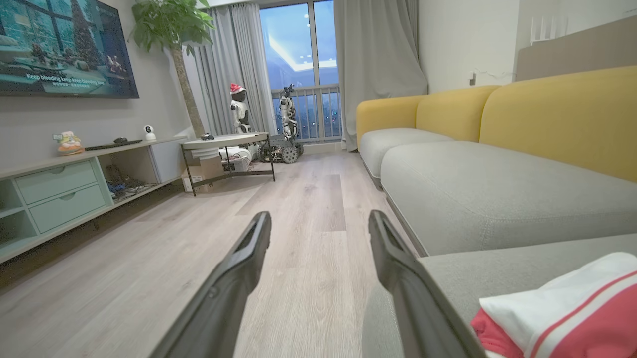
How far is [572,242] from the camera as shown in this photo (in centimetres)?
40.1

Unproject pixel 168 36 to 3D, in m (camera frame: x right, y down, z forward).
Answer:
(-1.442, -1.399, 2.371)

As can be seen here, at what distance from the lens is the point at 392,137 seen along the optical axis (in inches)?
75.14

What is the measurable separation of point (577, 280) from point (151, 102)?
303.2 cm

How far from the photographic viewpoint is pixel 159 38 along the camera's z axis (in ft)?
7.84

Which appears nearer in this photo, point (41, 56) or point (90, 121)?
point (41, 56)

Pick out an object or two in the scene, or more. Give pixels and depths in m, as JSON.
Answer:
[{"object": "red-and-white garment", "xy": [562, 309], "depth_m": 0.184}, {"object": "seat", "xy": [473, 274], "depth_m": 0.358}]

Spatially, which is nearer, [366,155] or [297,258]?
[297,258]

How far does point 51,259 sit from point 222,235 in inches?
37.94

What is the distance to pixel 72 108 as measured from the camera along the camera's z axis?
167.3 centimetres

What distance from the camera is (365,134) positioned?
2.53 meters

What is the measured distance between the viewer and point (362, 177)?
86.50 inches

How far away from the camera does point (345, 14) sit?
326.9 centimetres

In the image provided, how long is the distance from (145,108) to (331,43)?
2590 mm

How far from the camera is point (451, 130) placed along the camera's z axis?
182.6 cm

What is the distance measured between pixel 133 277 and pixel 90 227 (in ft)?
3.45

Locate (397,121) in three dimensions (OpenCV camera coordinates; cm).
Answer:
(86.2, -64.1, 268.5)

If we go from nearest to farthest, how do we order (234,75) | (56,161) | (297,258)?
(297,258) < (56,161) < (234,75)
